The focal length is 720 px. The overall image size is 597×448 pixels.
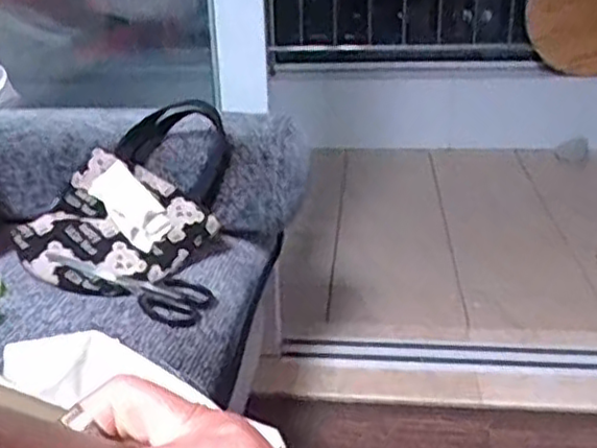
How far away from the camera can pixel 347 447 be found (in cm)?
112.9

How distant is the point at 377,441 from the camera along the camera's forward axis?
3.733 feet

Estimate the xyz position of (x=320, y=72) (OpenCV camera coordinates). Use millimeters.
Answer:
(75, -506, 2405)

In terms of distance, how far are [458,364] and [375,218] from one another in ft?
2.085

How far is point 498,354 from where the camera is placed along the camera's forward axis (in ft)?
4.292

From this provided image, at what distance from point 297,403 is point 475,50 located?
1146mm

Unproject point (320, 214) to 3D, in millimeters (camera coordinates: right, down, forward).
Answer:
(56, -23, 1784)

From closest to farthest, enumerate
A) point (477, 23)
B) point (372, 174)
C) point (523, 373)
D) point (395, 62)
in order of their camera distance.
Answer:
point (523, 373) < point (372, 174) < point (395, 62) < point (477, 23)

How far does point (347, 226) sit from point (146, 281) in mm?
1024

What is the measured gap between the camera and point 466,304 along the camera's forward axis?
4.852 feet

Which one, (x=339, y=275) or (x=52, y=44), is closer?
(x=52, y=44)

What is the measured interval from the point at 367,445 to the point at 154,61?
2.986 feet

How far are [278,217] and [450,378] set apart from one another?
0.501 meters

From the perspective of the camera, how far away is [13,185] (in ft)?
3.130

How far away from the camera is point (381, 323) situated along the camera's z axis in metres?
1.426

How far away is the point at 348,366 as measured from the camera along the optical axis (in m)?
1.291

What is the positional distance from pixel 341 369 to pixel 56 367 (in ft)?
2.670

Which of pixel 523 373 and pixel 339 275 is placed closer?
pixel 523 373

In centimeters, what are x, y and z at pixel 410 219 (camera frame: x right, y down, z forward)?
(29.3, -1.1, 188.2)

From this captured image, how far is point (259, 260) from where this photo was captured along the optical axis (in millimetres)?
980

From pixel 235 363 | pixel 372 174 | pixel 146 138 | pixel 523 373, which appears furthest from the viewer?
pixel 372 174

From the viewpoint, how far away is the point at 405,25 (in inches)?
101.01
